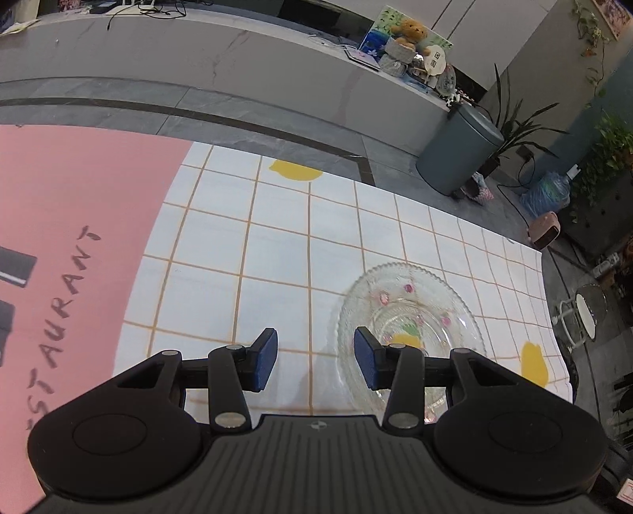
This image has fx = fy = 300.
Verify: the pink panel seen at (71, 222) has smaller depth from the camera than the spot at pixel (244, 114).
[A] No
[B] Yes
B

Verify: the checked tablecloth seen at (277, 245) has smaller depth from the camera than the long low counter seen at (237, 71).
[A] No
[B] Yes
B

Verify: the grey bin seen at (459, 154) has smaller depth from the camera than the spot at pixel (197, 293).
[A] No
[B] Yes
A

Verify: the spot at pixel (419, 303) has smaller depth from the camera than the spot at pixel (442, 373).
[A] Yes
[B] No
B

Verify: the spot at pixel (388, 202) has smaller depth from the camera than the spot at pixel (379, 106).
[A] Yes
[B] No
A

